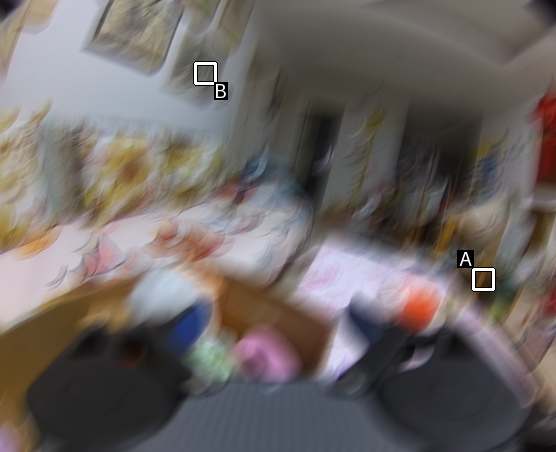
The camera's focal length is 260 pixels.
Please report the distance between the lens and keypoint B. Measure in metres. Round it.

1.4 m

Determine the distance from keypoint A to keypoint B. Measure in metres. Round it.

2.6 m

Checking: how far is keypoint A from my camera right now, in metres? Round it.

1.6 m

